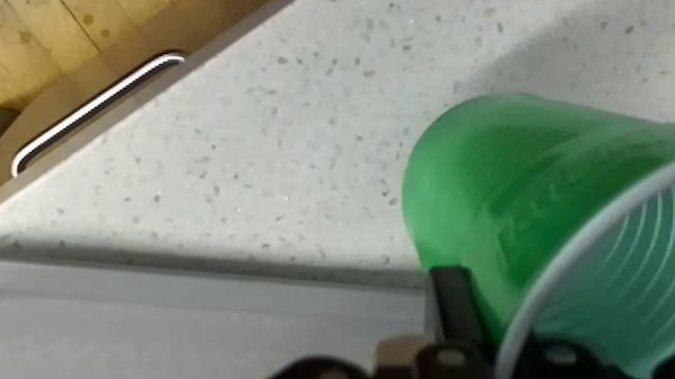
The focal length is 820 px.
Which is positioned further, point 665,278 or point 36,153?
point 36,153

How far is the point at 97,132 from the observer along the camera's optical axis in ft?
0.919

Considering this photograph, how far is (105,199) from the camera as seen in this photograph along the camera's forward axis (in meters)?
0.284

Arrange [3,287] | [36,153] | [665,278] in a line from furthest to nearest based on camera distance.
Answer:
[36,153], [3,287], [665,278]

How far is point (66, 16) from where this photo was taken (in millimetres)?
1087

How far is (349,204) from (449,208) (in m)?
0.109

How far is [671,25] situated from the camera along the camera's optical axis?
296mm

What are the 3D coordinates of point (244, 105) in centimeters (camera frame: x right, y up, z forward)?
(-3.2, 2.8, 28.1)

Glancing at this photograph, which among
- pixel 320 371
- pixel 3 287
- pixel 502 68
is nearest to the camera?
pixel 320 371

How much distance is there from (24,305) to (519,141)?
19.2cm

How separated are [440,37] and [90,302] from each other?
0.155 meters

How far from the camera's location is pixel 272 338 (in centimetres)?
30.8

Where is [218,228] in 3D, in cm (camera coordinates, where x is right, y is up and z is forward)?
(-4.3, -1.4, 29.4)

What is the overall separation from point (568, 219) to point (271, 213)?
0.170 meters

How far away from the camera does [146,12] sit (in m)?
1.101

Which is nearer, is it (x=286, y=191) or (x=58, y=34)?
(x=286, y=191)

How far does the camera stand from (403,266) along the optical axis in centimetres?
31.0

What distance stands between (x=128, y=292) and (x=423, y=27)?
0.135 metres

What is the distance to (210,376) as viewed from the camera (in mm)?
309

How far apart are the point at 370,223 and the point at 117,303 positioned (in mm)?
96

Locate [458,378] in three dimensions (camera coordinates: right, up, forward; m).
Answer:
(0.018, -0.027, 0.119)

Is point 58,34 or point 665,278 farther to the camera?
point 58,34

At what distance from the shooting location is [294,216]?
0.297 meters
